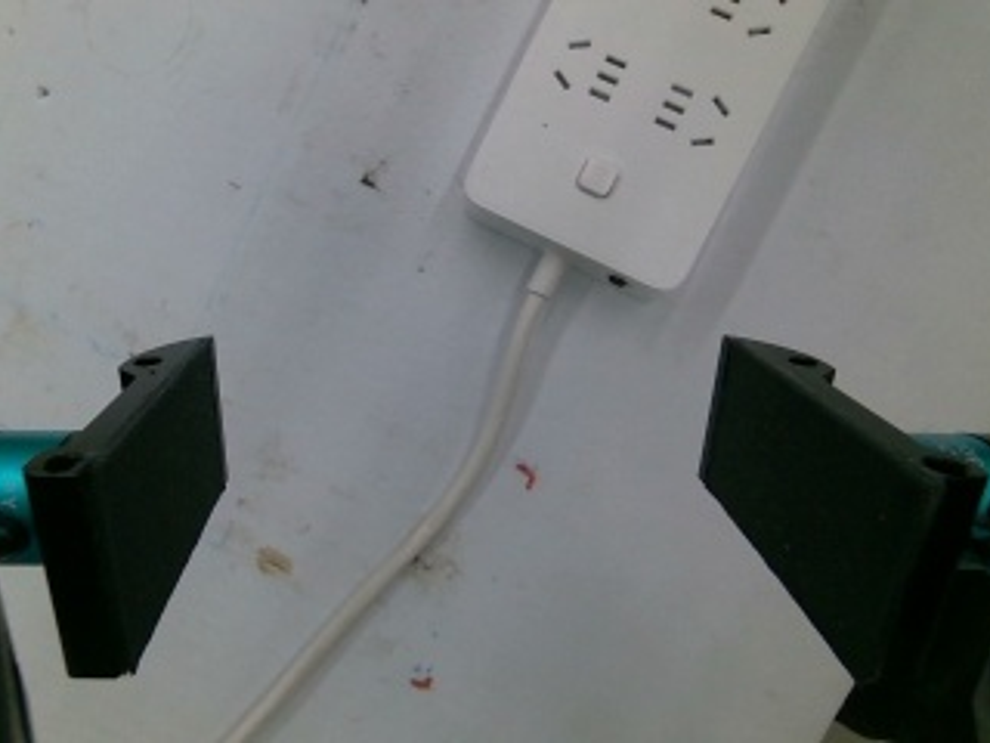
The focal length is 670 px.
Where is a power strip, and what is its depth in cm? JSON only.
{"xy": [648, 82], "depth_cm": 23.6}
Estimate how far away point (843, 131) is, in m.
0.254
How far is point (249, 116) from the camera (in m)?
0.285
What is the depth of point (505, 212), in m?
0.242
